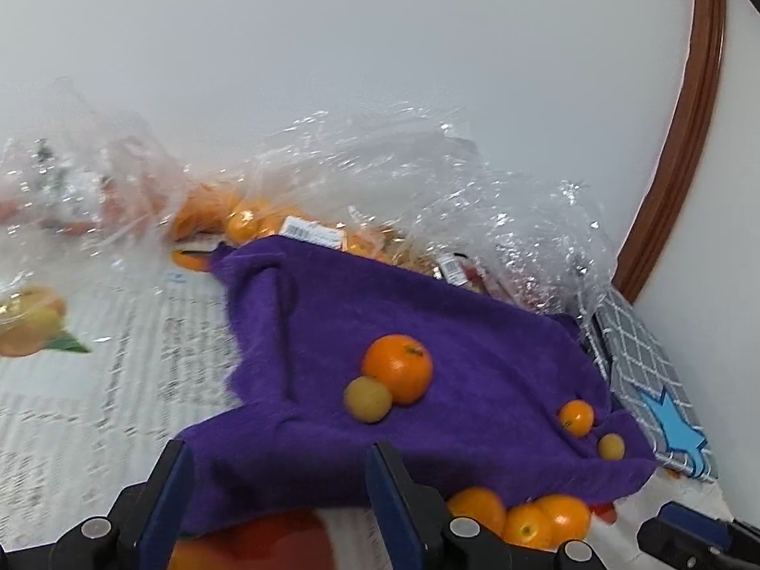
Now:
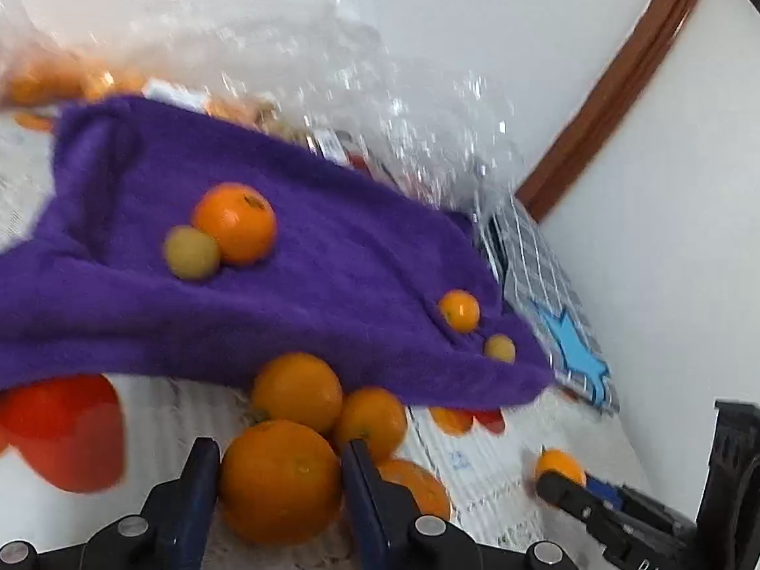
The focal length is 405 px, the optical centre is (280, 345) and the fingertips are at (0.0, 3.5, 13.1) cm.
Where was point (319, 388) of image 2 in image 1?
[482, 509]
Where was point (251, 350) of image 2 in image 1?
[424, 481]
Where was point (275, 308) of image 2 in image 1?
[437, 442]
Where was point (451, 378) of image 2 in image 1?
[575, 483]
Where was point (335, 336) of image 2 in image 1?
[485, 462]
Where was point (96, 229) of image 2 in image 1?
[290, 384]
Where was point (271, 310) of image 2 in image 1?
[434, 445]
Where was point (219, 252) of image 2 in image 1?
[392, 397]
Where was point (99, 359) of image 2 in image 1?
[308, 499]
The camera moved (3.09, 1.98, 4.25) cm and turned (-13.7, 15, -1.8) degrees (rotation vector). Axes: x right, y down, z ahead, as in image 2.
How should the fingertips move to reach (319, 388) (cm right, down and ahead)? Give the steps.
Same point in image 1: (482, 509)
Lens distortion: too large to triangulate
Depth by eye ≈ 14.7 cm
Right of the camera = (x - centre x) * depth / focal length = (319 - 280) * 14.7 / 405 = 1.4 cm
Down from the camera = (y - centre y) * depth / focal length = (388 - 345) * 14.7 / 405 = 1.6 cm
Offset = (right, down, depth) - fingertips = (1.4, 1.6, 14.7) - (0.0, 3.5, 13.1) = (1.4, -1.9, 1.6) cm
Is that point where the fingertips would close? no
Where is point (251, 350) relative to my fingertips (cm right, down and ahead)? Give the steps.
Same point in image 1: (424, 481)
Lens distortion: too large to triangulate
Depth by eye ≈ 15.3 cm
Right of the camera = (x - centre x) * depth / focal length = (251 - 280) * 15.3 / 405 = -1.1 cm
Down from the camera = (y - centre y) * depth / focal length = (350 - 345) * 15.3 / 405 = 0.2 cm
Offset = (right, down, depth) - fingertips = (-1.1, 0.2, 15.3) - (0.0, 3.5, 13.1) = (-1.1, -3.3, 2.2) cm
Is that point where the fingertips would close? no
